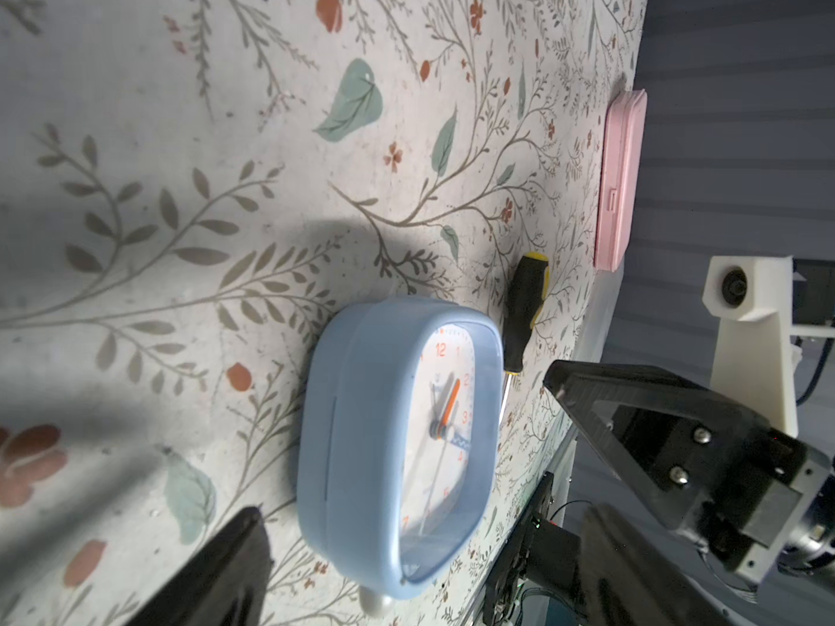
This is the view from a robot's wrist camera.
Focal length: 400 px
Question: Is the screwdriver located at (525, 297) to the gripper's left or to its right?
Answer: right

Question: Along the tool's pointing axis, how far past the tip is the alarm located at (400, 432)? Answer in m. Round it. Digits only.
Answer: 0.02

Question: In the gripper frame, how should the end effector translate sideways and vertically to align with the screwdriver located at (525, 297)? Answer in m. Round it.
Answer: right 0.07; down 0.03

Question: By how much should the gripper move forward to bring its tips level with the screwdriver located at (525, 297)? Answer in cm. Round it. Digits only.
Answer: 18

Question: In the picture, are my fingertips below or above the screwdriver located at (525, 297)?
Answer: below

